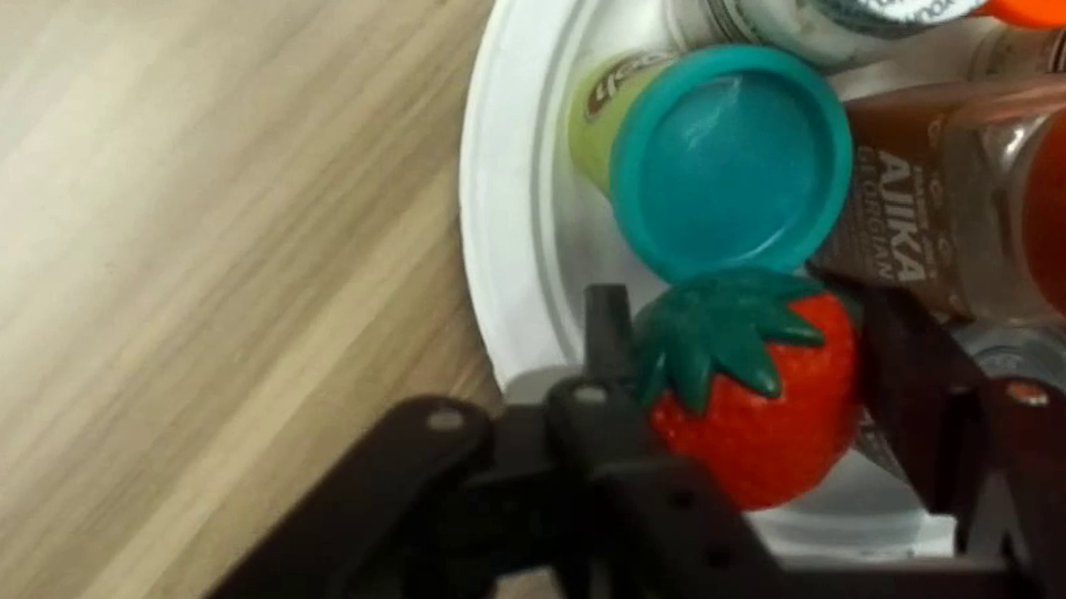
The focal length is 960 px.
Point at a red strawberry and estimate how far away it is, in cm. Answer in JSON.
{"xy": [744, 335], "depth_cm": 15.7}
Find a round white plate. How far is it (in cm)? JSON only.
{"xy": [576, 15], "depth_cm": 21.6}
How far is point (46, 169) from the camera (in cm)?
21.4
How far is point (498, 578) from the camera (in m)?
0.12
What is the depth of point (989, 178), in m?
0.17
